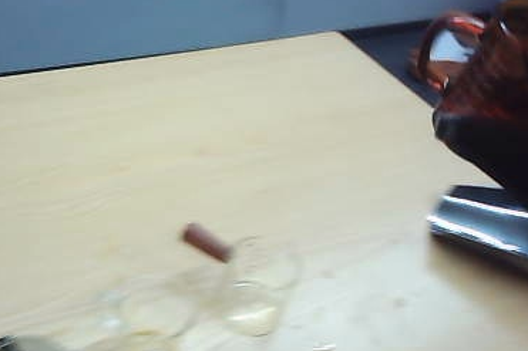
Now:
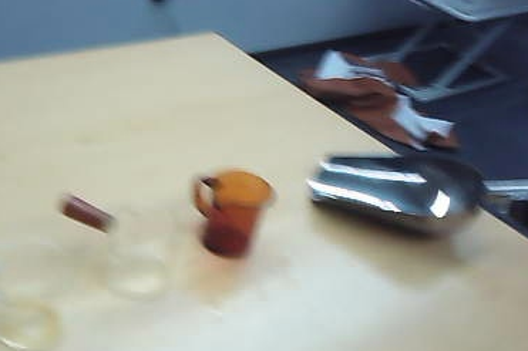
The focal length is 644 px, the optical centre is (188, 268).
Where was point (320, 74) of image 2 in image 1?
[433, 55]
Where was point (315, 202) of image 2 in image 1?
[433, 235]
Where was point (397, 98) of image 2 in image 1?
hidden
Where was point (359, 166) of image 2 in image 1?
[483, 200]
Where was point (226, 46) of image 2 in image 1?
[342, 46]
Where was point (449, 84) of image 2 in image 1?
out of view
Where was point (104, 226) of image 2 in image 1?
[223, 257]
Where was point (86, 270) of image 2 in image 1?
[200, 300]
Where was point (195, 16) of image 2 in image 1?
out of view
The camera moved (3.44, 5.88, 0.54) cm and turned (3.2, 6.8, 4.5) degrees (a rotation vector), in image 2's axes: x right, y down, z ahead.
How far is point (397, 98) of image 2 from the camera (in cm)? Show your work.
Match in image 1: hidden, so can't triangulate
Estimated depth ≈ 265.5 cm
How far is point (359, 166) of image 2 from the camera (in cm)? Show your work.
Match in image 1: (483, 200)
Lens distortion: small
With the camera's turn undone = (483, 200) rotated by (-3.2, -6.8, -4.5) degrees = (389, 220)
Parallax in y = 220 - 166 = 54 px
Pixels from centre = 220 - 268 = -48 px
Depth = (focal length · move down - pixels from centre · move ahead) / parallax = (644 · 5.88 - (-48) · 0.54) / 54 = (3786.72 - (-25.92)) / 54 = 3812.64 / 54 = 70.6 cm
